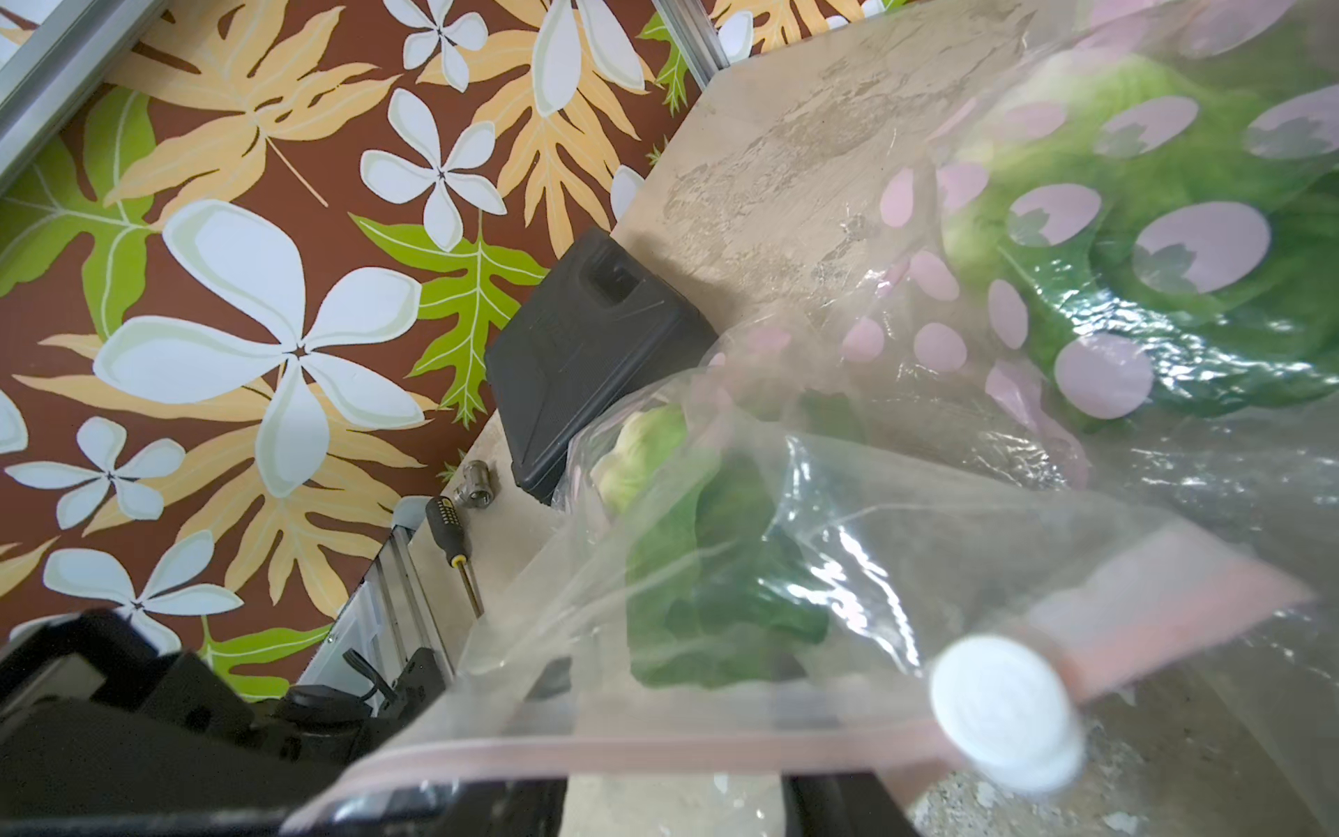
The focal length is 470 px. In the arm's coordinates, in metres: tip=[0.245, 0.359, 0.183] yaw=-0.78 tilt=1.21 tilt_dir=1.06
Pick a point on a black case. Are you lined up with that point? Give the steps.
Black case: at (607, 329)
Spot straight below the gripper: (898, 753)
Offset right in the picture ≈ -0.130 m
Offset up in the picture ≈ 0.268 m
Picture right, in the arm's axes = (cos(yaw), sin(yaw)) = (cos(-0.78), sin(-0.78)) = (0.711, -0.703)
Picture up, in the arm's axes = (-sin(yaw), cos(yaw)) = (0.703, 0.711)
Move = offset right × picture right + offset up × picture up = -0.130 × (0.711, -0.703) + 0.268 × (0.703, 0.711) = (0.096, 0.282) m
New position = tip + move = (0.245, 0.359) + (0.096, 0.282) = (0.341, 0.641) m
Length of the move = √(0.096² + 0.282²) = 0.298 m
Lined up (within 0.02 m)? 0.298 ≥ 0.02, so no
